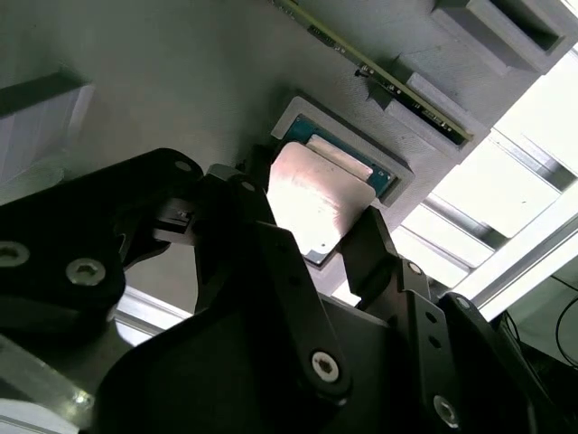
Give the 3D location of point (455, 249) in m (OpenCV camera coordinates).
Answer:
(0.086, 0.018, 0.183)

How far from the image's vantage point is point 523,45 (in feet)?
0.348

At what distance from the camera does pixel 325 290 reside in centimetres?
19.0

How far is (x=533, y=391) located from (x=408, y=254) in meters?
0.102

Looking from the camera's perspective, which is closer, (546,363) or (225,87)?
(225,87)

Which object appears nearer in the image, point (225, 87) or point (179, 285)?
point (225, 87)

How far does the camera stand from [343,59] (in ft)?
0.433

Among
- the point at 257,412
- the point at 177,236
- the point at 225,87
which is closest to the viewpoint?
the point at 257,412

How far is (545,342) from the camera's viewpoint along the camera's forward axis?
1239mm

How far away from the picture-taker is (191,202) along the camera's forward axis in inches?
4.20

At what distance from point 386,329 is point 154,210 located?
2.79 inches

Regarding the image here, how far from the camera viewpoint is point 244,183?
4.58 inches

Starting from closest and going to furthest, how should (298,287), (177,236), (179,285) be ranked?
(298,287), (177,236), (179,285)

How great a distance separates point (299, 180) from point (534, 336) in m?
1.440

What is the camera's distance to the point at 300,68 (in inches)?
5.28

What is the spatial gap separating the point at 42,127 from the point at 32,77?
0.100 feet

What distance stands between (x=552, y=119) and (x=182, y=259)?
178 millimetres

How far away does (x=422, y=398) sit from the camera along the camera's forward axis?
67 mm

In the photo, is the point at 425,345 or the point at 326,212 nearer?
the point at 425,345

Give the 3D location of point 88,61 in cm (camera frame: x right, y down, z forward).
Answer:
(-7.5, -5.8, 13.4)

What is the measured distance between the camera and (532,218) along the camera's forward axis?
0.172 meters

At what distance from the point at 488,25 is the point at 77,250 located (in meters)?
0.123

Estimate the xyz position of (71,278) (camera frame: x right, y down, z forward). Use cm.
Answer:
(-3.8, 1.2, 6.3)
